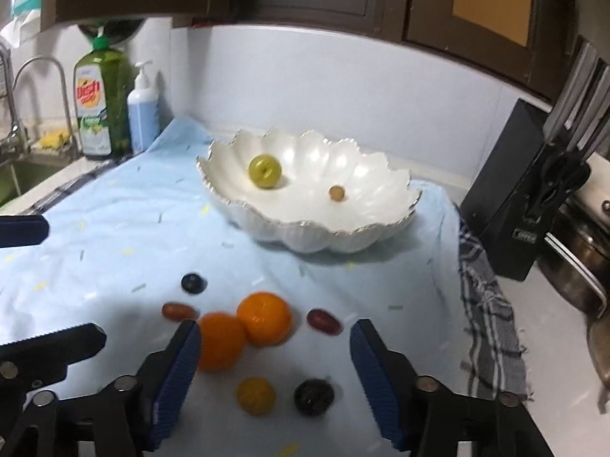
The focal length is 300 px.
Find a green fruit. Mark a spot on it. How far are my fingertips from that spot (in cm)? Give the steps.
Where the fingertips would meet: pixel (278, 325), depth ≈ 12.9 cm
Green fruit: pixel (264, 170), depth ≈ 41.0 cm
Ahead = object depth − fingertip depth = 41.0 − 12.9 = 28.1 cm
Right of the fingertips ≈ -1.6 cm
Down from the fingertips ≈ -13.6 cm
Distance = √(ahead² + right² + down²) = √(28.1² + (-1.6)² + (-13.6)²) = 31.3 cm
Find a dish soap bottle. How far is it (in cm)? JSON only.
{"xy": [96, 102], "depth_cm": 43.4}
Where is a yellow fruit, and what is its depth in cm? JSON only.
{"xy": [256, 396], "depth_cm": 18.3}
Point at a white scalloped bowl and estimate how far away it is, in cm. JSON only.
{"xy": [311, 239], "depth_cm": 27.7}
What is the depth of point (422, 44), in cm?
39.9
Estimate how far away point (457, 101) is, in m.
0.39
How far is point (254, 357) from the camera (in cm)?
22.5
